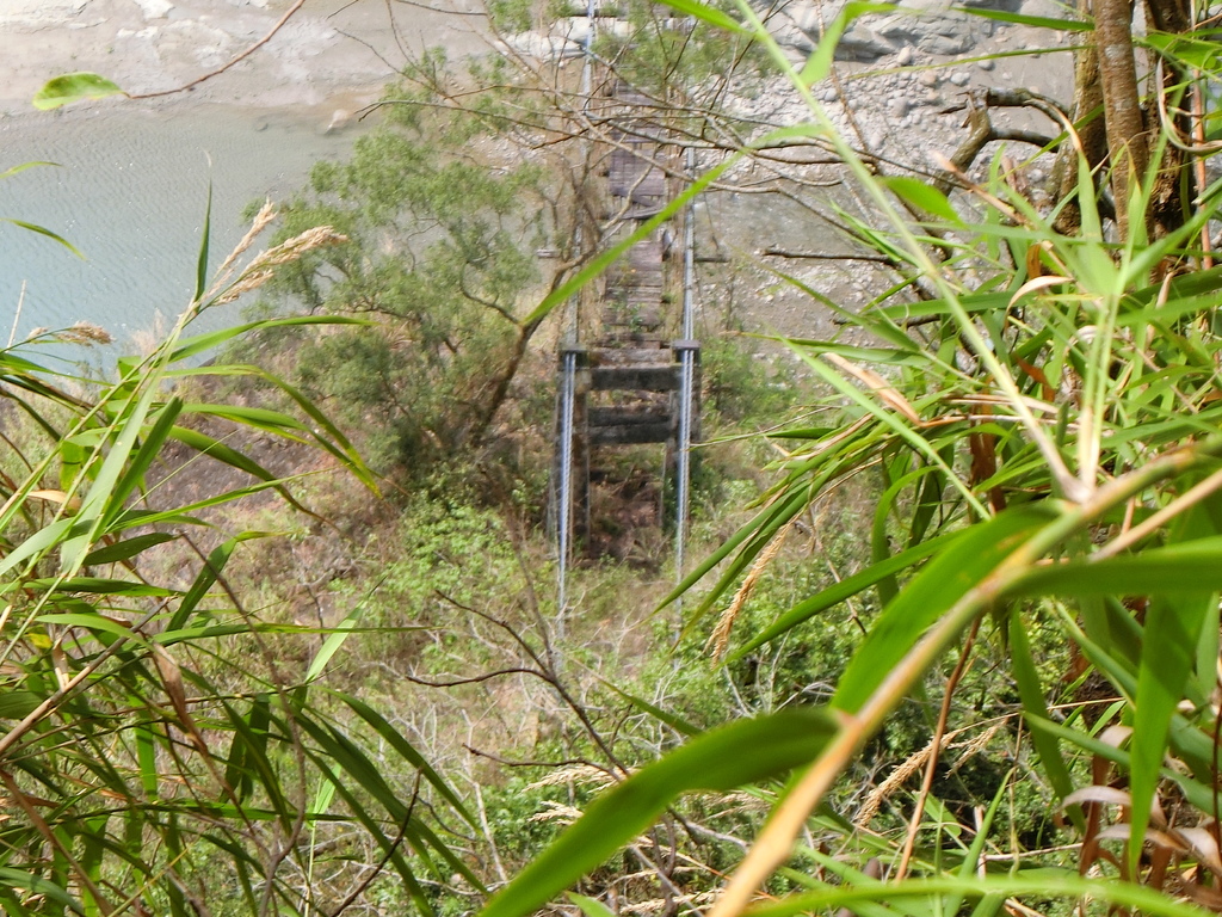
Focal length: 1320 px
Would you mind estimating how wide the bamboo leaf at (932, 598) is, in mm? Answer in JSON.
Answer:
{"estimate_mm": 32}
